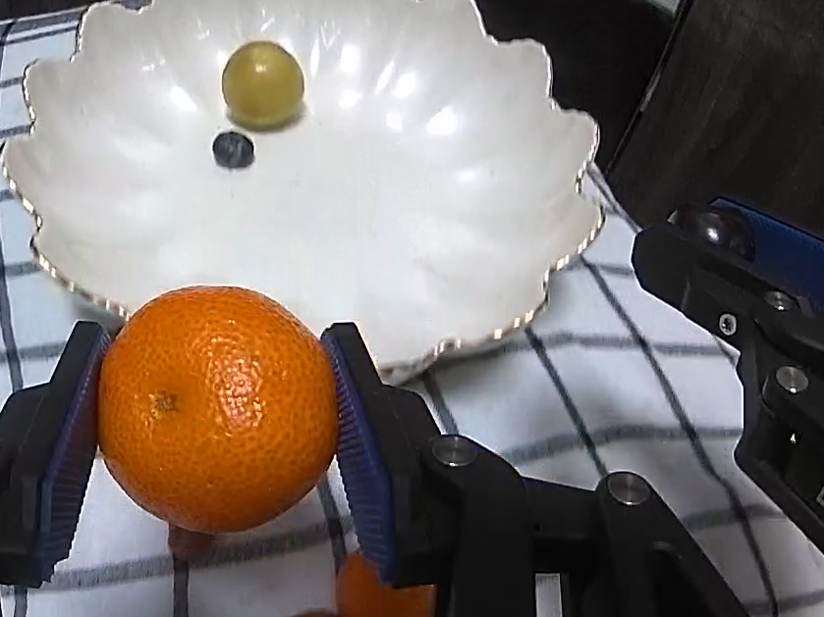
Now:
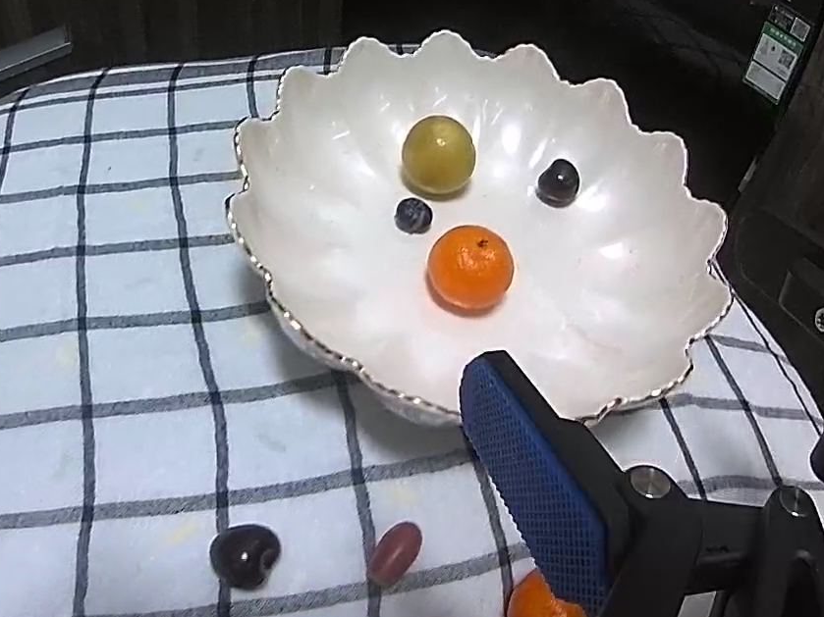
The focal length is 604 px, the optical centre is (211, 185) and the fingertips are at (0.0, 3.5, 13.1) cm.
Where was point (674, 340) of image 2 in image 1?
[531, 269]
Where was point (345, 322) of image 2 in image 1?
[144, 267]
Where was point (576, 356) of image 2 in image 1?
[419, 293]
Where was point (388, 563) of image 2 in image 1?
[190, 538]
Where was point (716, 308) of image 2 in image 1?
[584, 230]
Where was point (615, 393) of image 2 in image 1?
[447, 335]
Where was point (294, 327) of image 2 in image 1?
[55, 276]
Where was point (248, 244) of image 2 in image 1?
[23, 191]
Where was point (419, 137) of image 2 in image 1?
[238, 65]
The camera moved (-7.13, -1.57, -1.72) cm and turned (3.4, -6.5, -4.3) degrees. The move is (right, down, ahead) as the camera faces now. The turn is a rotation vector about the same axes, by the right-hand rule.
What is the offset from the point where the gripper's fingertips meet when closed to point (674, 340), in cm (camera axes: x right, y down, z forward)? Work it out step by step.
Same point in image 1: (531, 269)
Lens distortion: too large to triangulate
Estimated depth ≈ 22.7 cm
Right of the camera ≈ 23.0 cm
Down from the camera ≈ 7.7 cm
From the fingertips = (right, down, depth) - fingertips = (23.0, 7.7, 22.7) - (0.0, 3.5, 13.1) = (23.0, 4.2, 9.6) cm
Between the fingers? no
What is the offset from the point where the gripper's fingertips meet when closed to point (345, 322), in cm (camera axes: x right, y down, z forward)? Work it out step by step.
Same point in image 1: (144, 267)
Lens distortion: small
Without the rotation = (144, 267) rotated by (-3.4, 6.5, 4.3) degrees = (205, 300)
Parallax in x = 205 - 345 = -140 px
Pixels from centre = 205 - 211 = -6 px
Depth = (focal length * move right - pixels from centre * move ahead) / parallax = (604 * (-7.13) - (-6) * (-1.72)) / (-140) = (-4306.52 - 10.32) / (-140) = -4316.84 / (-140) = 30.8 cm
Right of the camera ≈ 7.1 cm
Down from the camera ≈ 7.3 cm
From the fingertips = (right, down, depth) - fingertips = (7.1, 7.3, 30.8) - (0.0, 3.5, 13.1) = (7.1, 3.8, 17.7) cm
Between the fingers? no
